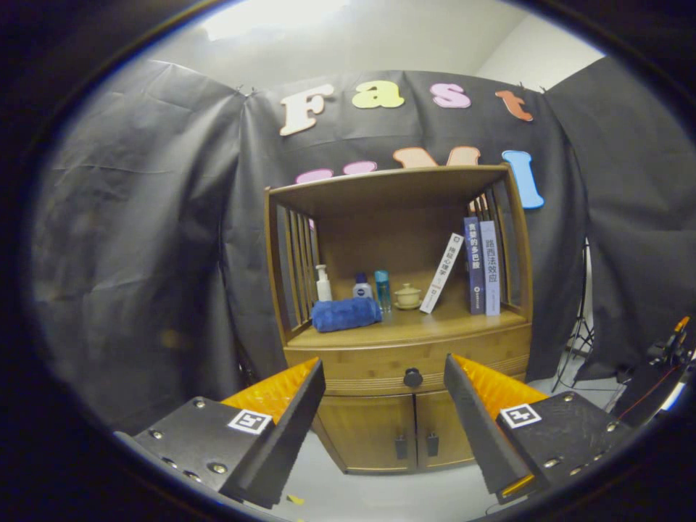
How far does the camera sit from the rolled blue towel at 346,314 in centimeters? Digits only.
56.4
Give me the direct distance from the wooden cabinet at 401,341 to the shelf roof at 387,185. (in centimeters) Digits only.
39.7
Report the depth value at the wooden cabinet at 401,341. (in centimeters) Digits only.
44.4
depth from camera for the shelf roof at 387,185
(in centimeters) Digits only.
52.4
Tell me how far into the scene the pale lidded cup at 408,295 sits, measured from the camera. (in centimeters) Digits only.
68.1
How far off is the light stand at 578,326 from whoever took this picture in centimeters? Digits only.
75.5
Q: distance between pixel 301,317 and the white pump bottle at 322,283 in centimeters? Digits only.
16.6
